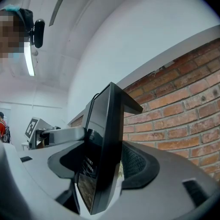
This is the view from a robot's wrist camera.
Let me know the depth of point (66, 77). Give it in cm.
208.2 cm from the camera.
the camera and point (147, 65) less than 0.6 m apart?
Yes.
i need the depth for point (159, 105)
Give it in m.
0.328 m from the camera.
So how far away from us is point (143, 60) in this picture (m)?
It's 0.264 m away.
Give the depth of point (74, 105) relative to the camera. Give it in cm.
Roughly 129.7 cm.
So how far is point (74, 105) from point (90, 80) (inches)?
About 33.6 in apart.
